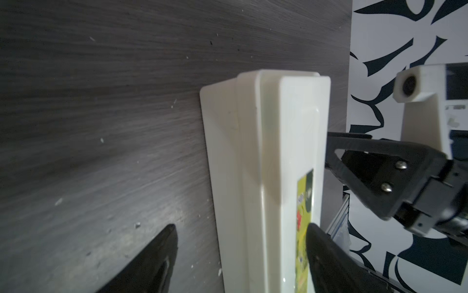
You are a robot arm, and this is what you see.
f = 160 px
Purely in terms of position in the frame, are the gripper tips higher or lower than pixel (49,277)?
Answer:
In the frame, the gripper tips appear higher than pixel (49,277).
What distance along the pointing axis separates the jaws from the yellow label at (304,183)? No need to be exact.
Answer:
Close to 4 cm.
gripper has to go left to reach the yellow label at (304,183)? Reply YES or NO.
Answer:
NO.
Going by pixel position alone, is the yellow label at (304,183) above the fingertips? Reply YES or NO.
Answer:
YES.
